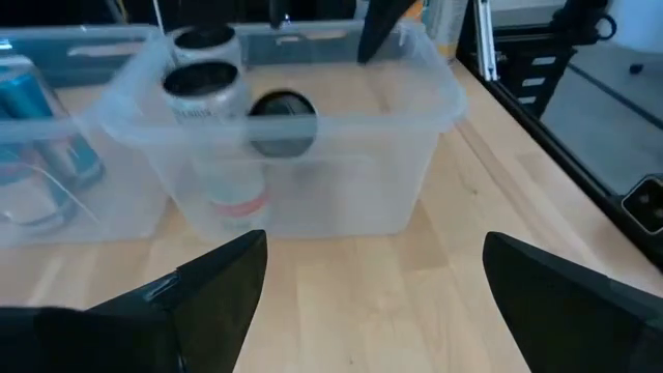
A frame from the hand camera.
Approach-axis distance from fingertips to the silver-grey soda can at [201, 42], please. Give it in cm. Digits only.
22.6

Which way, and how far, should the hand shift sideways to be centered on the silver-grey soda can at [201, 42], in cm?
left: 12.9

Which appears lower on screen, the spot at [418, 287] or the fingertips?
the spot at [418, 287]

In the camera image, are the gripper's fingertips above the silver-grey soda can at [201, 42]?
no

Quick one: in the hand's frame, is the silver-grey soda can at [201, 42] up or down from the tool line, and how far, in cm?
up: 7.7

